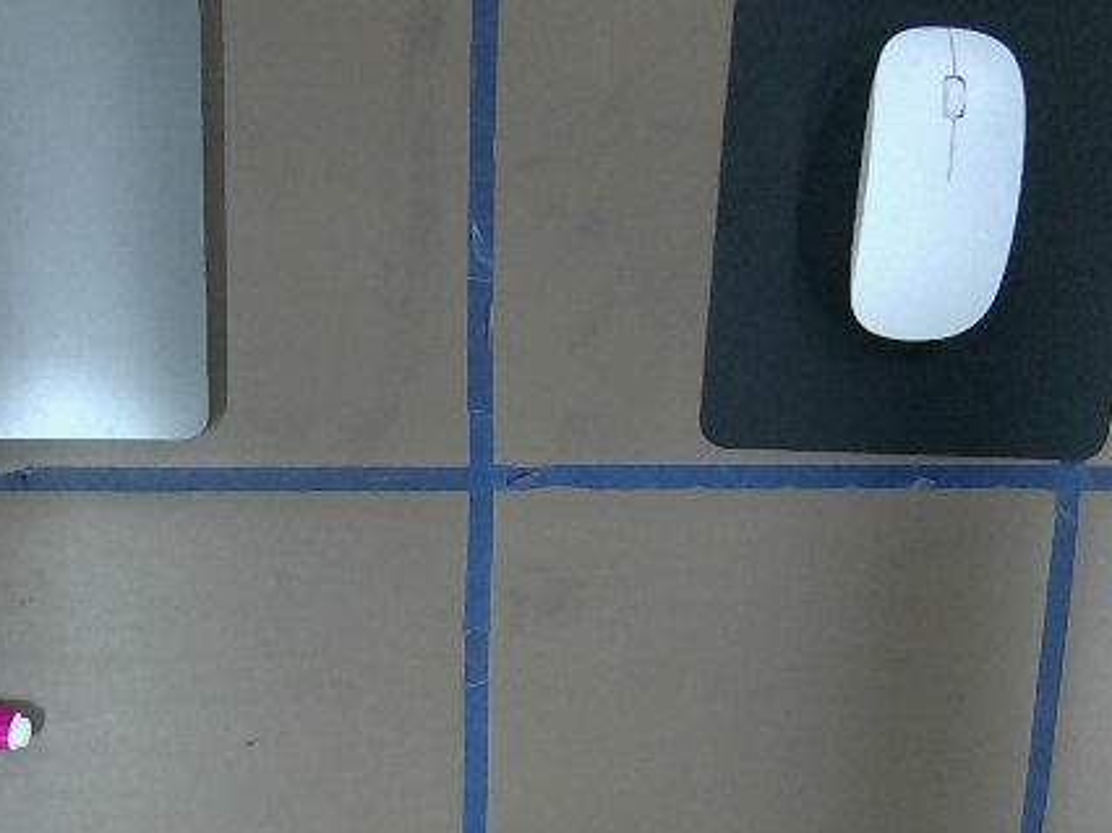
The mouse at [935, 178] length? Answer in metres. A rough figure will do. Digits only.
0.11

Depth of the mouse at [935, 178] from the viewer? Answer in metres. A rough figure will do. Digits only.
0.45

Test: the mouse at [935, 178] width greater than 0.1m? Return a boolean.
false

